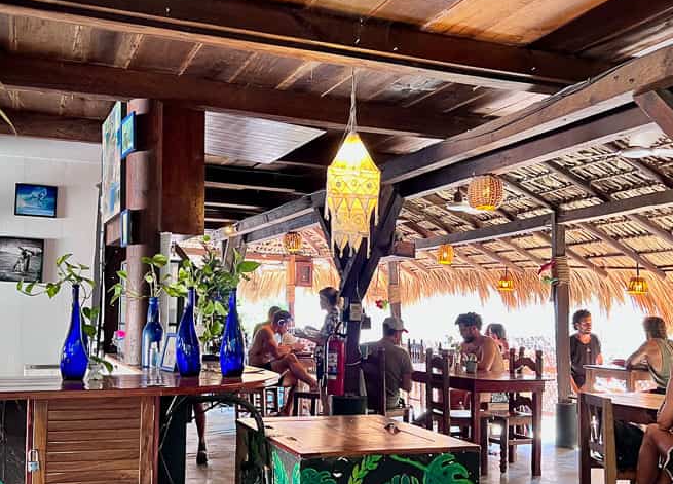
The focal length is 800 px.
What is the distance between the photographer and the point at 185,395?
139 inches

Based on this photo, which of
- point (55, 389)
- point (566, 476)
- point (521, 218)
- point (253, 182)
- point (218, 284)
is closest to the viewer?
point (55, 389)

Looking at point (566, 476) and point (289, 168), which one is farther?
point (289, 168)

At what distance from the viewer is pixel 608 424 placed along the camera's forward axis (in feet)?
14.0

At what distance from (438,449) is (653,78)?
177cm

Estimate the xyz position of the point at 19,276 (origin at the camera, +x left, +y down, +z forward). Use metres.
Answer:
(2.38, 0.26, 5.98)

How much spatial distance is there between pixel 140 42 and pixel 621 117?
2467 mm

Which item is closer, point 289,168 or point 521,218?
point 289,168

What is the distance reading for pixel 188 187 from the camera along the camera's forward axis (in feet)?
15.4

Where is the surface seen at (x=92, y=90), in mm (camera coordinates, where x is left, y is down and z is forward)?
(1331, -824, 4390)

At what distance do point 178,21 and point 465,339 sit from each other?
486 cm

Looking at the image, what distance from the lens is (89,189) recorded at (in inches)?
246

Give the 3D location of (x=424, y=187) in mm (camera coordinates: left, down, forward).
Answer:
(-673, -413, 6070)

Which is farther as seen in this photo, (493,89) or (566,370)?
(566,370)

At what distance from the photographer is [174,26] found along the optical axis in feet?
10.6

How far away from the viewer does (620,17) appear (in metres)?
3.45

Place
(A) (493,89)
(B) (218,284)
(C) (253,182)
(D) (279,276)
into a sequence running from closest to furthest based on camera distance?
(B) (218,284), (A) (493,89), (C) (253,182), (D) (279,276)

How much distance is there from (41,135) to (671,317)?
9.11m

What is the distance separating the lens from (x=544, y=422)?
1062 cm

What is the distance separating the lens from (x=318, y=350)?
6838 mm

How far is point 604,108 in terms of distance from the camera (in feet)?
12.2

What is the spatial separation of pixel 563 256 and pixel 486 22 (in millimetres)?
6195

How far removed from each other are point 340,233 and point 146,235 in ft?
3.68
